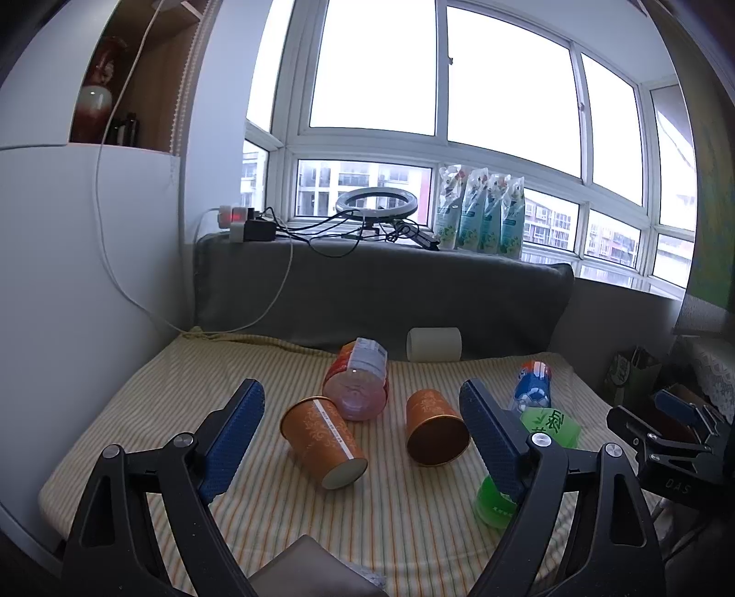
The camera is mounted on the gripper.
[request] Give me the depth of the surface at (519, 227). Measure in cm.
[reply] Maybe 64.7cm.
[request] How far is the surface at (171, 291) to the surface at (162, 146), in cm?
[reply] About 31.4cm, straight-line.
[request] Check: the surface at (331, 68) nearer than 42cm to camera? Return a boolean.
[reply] False
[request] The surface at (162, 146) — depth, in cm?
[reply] The surface at (162, 146) sits about 39.7cm away.
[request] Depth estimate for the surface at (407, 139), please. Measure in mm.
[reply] I'd say 1105mm.
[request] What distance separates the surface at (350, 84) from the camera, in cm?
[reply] Around 103.5cm.
